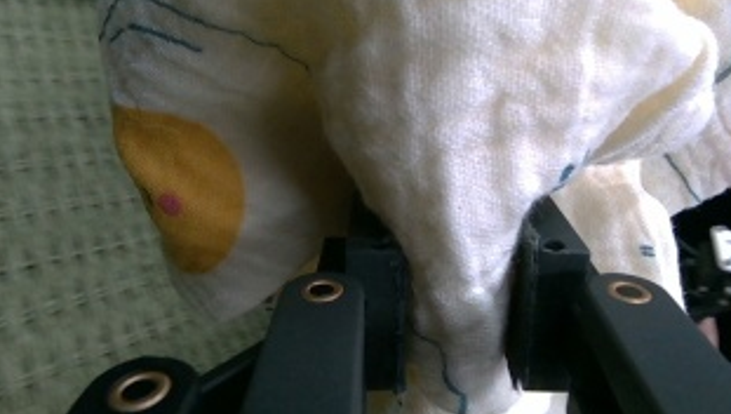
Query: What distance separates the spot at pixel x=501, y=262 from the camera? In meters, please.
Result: 0.079 meters
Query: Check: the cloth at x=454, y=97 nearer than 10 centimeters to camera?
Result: yes
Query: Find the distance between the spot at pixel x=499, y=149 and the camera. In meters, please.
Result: 0.073 meters
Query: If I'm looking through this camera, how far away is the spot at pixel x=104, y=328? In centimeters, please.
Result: 25.2 centimeters
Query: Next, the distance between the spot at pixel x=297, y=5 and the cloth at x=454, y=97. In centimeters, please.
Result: 2.7 centimeters
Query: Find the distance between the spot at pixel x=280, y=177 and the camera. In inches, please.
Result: 3.8 inches
